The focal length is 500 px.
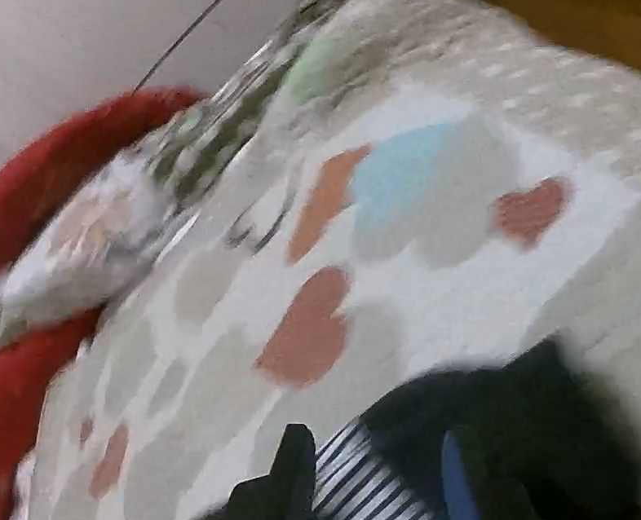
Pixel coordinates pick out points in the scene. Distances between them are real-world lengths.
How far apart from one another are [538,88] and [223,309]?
1.063ft

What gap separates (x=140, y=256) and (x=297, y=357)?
0.528 meters

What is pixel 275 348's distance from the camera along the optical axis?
34.9 centimetres

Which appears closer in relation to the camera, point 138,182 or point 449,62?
point 449,62

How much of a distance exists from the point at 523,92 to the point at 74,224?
0.771 metres

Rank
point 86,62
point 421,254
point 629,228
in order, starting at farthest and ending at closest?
point 86,62 > point 421,254 > point 629,228

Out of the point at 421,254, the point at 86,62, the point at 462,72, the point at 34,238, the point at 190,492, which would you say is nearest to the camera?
the point at 421,254

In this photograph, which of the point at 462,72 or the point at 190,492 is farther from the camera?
the point at 462,72

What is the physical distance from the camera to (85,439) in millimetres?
560

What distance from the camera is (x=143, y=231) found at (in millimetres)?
793

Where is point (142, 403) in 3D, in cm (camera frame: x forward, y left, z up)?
(47.9, 18.6, -14.3)

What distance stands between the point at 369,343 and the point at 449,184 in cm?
11.0

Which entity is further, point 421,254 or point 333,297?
point 333,297

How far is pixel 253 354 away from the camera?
369 mm

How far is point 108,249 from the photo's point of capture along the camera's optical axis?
0.768 metres

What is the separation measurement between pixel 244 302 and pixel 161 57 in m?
1.899

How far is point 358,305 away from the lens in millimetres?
306

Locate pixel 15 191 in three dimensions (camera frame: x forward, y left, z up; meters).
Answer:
(0.804, 0.570, 0.137)

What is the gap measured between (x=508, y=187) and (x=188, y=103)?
3.160ft

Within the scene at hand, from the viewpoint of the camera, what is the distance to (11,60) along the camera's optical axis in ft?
6.009

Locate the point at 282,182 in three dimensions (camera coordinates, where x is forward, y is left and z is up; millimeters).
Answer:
(514, 40, 80)

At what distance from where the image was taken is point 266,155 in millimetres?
600

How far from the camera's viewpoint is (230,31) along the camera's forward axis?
1.947 metres
